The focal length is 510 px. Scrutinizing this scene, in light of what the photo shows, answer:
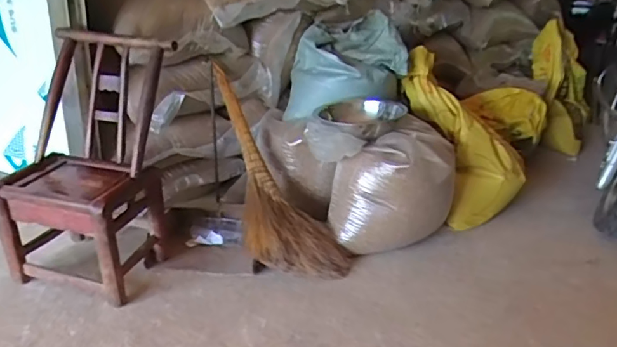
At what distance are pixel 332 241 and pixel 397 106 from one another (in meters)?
0.476

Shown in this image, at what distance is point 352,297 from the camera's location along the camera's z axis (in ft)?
4.475

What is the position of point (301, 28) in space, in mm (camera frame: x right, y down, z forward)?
(-23, -505, 1755)

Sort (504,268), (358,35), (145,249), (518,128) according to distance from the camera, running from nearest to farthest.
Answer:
(145,249) → (504,268) → (358,35) → (518,128)

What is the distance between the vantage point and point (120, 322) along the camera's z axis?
4.081 feet

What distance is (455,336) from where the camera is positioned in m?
1.264

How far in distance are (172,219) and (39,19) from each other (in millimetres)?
698

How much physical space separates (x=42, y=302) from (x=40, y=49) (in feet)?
2.436

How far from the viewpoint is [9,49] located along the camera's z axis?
1.564 m

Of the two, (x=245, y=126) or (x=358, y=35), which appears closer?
(x=245, y=126)

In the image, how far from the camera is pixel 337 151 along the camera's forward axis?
1.483 metres

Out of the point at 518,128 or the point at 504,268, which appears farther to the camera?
the point at 518,128

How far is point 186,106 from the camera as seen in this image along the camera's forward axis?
162.9 centimetres

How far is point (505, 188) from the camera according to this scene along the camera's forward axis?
5.980 ft

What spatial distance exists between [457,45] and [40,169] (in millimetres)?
1818

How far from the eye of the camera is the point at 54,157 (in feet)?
4.694

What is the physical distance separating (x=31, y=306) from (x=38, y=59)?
73.6 cm

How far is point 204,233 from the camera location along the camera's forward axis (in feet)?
5.218

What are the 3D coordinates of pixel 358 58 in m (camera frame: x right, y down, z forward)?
(0.170, -0.395, 1.720)

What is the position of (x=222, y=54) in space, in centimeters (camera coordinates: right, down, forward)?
(-28.8, -40.0, 168.5)

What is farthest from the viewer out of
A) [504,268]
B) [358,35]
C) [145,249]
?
[358,35]

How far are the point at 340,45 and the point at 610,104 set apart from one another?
92.0cm

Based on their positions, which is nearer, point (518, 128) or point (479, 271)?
point (479, 271)
